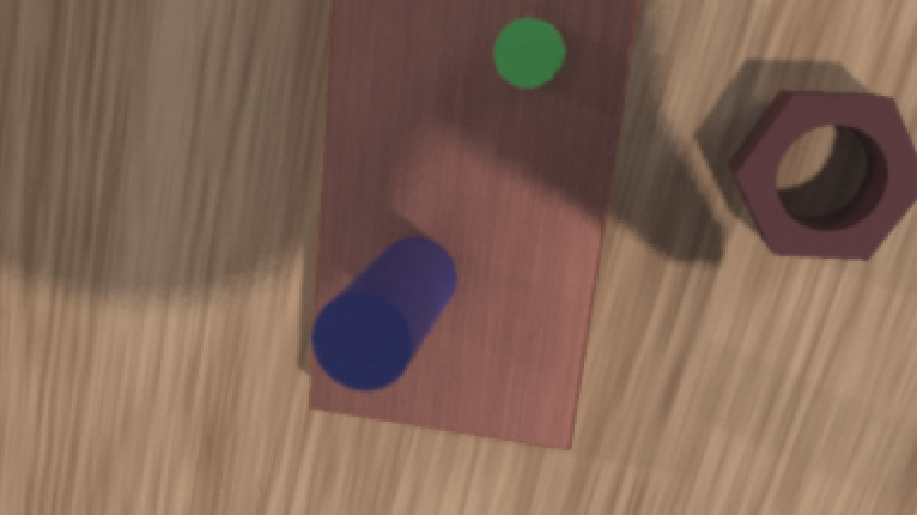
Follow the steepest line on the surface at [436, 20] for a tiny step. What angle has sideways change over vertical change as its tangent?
90 deg
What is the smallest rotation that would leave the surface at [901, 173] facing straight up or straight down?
1 deg
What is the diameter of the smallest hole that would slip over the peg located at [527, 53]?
0.8 cm
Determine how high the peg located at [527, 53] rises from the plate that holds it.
0.8 cm
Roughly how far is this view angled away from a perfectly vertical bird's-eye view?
15 deg
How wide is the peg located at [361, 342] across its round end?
1.1 cm
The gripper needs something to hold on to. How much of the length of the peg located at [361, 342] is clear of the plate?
2.9 cm
